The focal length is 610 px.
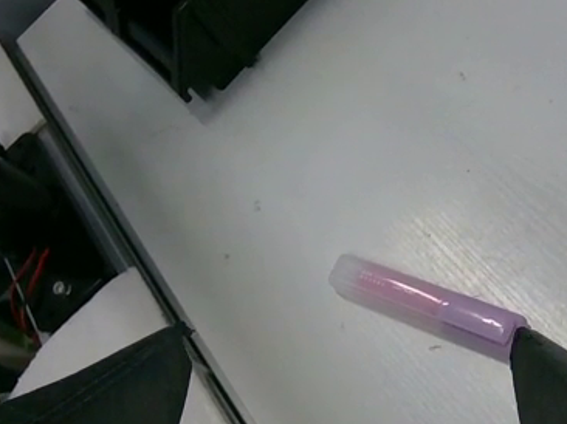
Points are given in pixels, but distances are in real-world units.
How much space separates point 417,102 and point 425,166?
0.162 feet

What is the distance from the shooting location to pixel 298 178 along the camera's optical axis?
1.365 ft

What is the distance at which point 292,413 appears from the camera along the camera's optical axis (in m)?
0.343

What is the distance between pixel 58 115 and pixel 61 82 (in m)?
0.040

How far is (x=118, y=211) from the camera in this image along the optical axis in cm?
49.0

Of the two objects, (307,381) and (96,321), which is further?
(96,321)

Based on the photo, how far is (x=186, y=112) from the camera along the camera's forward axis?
1.648 feet

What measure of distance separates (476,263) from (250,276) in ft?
0.486

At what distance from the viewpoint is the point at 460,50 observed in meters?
0.396

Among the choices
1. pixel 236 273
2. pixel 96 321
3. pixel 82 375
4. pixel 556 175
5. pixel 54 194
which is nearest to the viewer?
pixel 82 375

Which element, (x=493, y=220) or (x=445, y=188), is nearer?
(x=493, y=220)

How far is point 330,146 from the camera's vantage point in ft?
1.361

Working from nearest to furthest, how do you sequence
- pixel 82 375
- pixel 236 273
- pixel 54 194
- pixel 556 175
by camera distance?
pixel 82 375 < pixel 556 175 < pixel 236 273 < pixel 54 194

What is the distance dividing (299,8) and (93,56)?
0.217m

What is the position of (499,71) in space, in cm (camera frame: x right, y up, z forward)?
(13.5, 8.8, 37.4)

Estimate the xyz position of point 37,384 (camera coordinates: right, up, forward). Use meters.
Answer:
(-0.171, -0.122, 0.445)

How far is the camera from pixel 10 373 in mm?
473

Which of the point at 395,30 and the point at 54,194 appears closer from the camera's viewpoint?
the point at 395,30

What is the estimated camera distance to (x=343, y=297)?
35.8 cm

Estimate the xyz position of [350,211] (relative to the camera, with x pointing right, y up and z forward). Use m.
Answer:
(0.043, 0.000, 0.384)

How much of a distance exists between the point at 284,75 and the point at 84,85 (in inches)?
8.49

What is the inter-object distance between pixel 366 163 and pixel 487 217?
0.092 m

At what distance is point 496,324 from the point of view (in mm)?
290
